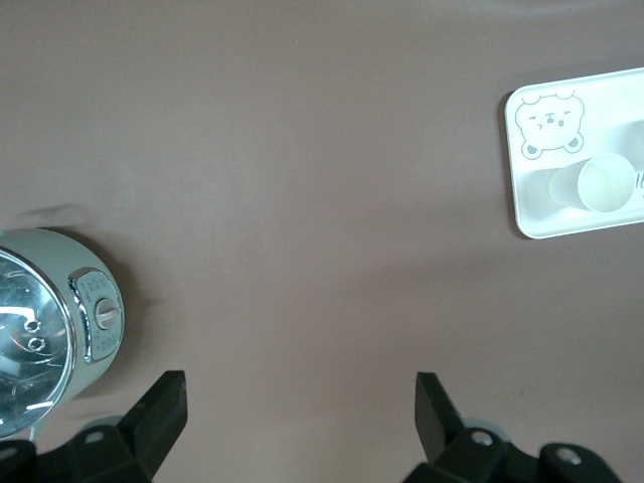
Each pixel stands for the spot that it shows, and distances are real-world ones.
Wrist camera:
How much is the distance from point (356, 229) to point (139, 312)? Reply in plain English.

It comes to 34.9 cm.

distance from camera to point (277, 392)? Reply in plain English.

Maybe 60.2 cm.

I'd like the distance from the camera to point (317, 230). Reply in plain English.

I'd say 57.7 cm.

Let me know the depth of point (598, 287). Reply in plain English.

It's about 59.7 cm away.

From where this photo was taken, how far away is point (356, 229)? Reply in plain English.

Approximately 57.8 cm.

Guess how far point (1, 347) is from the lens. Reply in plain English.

Roughly 48.4 cm.

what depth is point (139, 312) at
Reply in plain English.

Depth: 58.4 cm.

